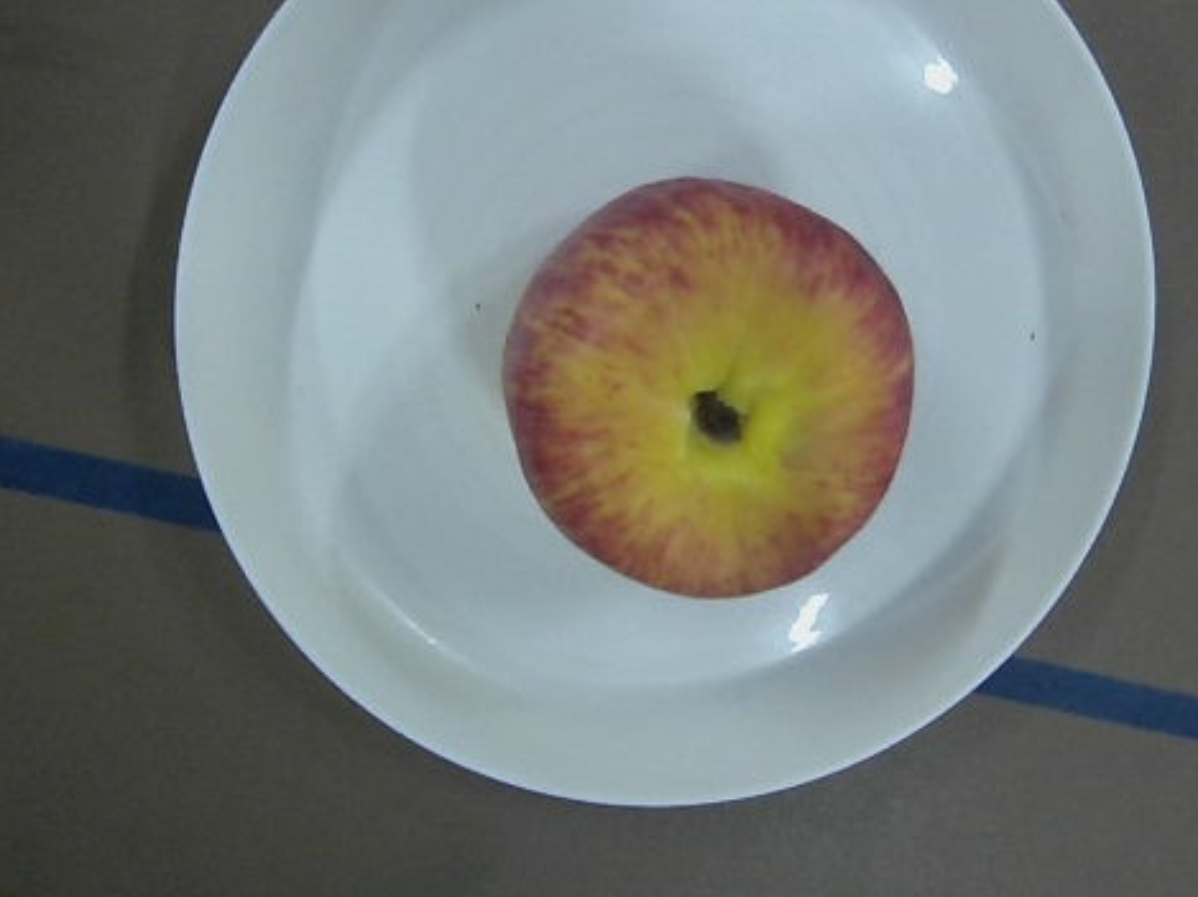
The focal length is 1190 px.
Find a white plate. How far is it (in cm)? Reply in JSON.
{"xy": [453, 75], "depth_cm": 22.4}
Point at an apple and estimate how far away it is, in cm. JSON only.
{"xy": [711, 389], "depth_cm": 17.9}
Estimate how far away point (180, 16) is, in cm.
22.3
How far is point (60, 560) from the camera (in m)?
0.228
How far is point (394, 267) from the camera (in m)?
0.226
